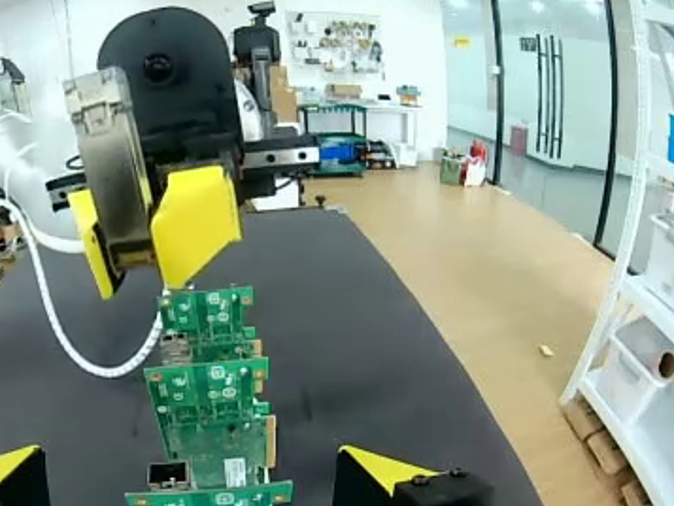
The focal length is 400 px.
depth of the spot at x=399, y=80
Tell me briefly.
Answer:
I'd say 422.4 cm.
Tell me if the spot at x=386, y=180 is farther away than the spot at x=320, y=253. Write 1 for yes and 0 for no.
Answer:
1
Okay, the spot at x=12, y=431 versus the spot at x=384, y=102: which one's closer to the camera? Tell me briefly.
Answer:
It's the spot at x=12, y=431.
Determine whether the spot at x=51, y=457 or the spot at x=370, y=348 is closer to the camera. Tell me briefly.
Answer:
The spot at x=51, y=457, by the look of it.
